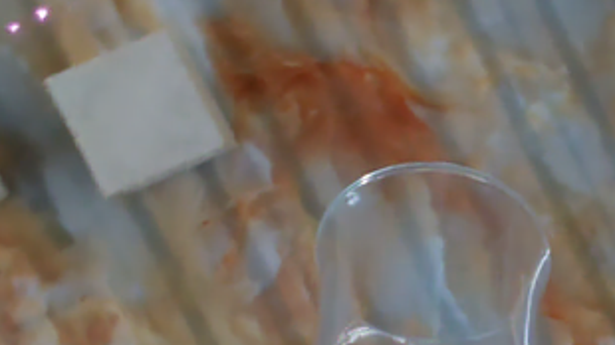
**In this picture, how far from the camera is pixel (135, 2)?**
48.2 centimeters

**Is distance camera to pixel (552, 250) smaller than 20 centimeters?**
No

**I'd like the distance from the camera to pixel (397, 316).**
43.4 centimeters

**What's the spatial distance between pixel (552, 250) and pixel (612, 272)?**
3.6 centimeters

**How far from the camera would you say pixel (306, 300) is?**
48.1 centimeters

